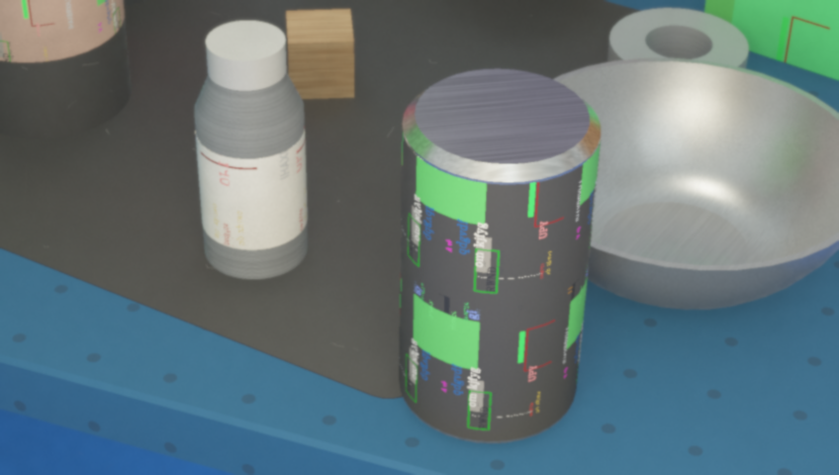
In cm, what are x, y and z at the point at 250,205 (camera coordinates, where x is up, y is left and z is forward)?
(1.3, 6.6, 66.1)

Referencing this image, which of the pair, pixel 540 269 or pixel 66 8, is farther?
pixel 66 8

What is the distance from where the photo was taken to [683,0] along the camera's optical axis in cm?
87.4

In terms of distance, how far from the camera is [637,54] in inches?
31.17

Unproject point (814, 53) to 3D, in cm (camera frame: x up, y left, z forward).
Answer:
(8.8, -19.0, 81.2)

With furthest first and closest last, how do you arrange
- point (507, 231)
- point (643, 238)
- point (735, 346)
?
1. point (643, 238)
2. point (735, 346)
3. point (507, 231)

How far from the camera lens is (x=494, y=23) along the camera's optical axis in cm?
85.1

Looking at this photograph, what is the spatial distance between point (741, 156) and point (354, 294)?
0.18 meters

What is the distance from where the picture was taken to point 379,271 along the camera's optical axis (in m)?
0.69

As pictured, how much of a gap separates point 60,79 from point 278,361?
0.19m

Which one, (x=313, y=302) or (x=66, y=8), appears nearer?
(x=313, y=302)

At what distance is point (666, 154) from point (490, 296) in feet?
0.65

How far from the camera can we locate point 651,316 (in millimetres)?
669

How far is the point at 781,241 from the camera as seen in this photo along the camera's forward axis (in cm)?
69.5

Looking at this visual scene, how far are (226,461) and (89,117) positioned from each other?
206 mm

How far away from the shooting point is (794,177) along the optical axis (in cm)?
70.9

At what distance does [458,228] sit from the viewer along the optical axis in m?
0.55
